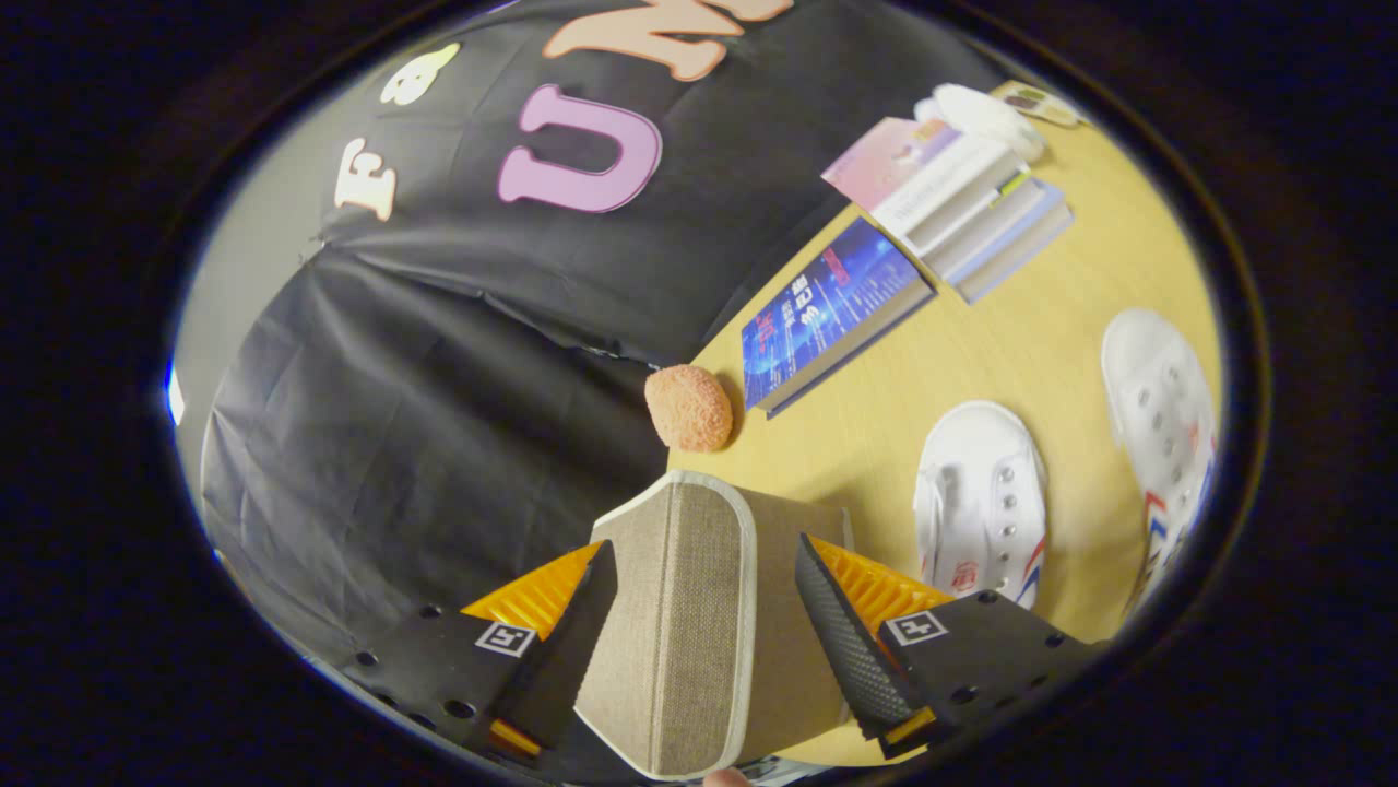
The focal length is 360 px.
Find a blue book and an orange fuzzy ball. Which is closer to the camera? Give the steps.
Blue book: at (836, 312), depth ≈ 34.7 cm
Orange fuzzy ball: at (687, 408), depth ≈ 48.6 cm
Comparison: 34.7 < 48.6
Closer to the camera: blue book
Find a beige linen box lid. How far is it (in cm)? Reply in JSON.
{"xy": [677, 589], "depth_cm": 16.3}
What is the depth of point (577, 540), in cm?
65.2
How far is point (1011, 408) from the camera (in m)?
0.182
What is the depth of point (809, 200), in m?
0.503
